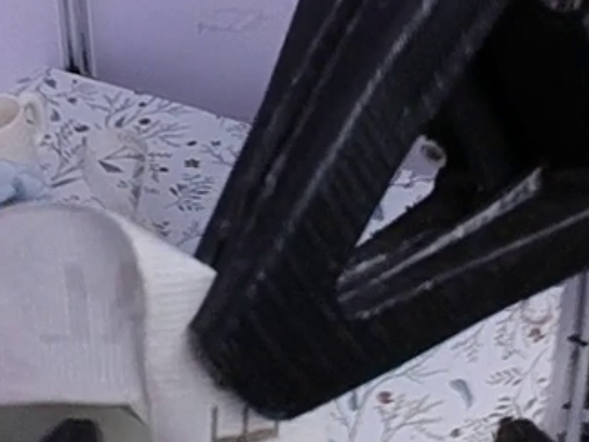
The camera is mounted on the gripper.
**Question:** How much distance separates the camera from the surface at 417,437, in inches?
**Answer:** 15.9 in

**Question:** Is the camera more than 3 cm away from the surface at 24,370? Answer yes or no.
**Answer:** yes

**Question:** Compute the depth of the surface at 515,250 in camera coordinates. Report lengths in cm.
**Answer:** 7.8 cm

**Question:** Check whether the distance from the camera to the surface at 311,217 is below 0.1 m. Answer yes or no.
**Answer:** yes

